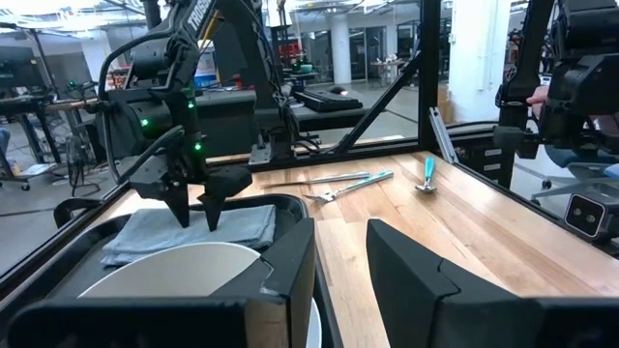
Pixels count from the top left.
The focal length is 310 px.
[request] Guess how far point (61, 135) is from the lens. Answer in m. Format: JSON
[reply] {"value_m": 3.384}
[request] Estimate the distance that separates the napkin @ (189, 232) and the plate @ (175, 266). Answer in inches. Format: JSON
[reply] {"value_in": 5.5}
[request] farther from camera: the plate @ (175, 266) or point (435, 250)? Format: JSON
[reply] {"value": "point (435, 250)"}
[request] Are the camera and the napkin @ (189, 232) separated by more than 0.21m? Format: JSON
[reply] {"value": true}
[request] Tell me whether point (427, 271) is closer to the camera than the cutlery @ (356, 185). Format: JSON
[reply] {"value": true}
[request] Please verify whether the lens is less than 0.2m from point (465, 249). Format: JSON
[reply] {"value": false}
